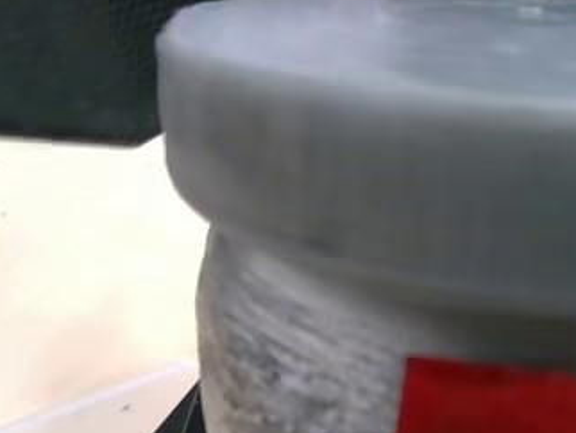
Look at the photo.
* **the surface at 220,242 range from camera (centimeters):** 7
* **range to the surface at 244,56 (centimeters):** 6
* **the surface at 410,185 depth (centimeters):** 5
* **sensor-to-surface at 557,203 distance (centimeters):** 5
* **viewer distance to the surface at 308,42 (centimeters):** 6
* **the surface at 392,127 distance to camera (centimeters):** 5
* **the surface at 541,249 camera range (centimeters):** 5
